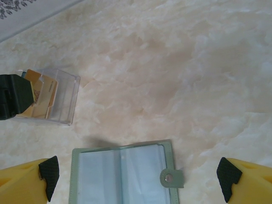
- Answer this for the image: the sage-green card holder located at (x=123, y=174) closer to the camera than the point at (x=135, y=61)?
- yes
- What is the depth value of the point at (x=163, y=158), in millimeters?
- 239 mm
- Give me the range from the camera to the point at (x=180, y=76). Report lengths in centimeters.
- 27.6 cm
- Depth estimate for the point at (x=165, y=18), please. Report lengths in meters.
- 0.325 m
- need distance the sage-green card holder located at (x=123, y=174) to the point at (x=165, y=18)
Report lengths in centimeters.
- 29.4 cm
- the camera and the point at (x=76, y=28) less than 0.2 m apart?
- no
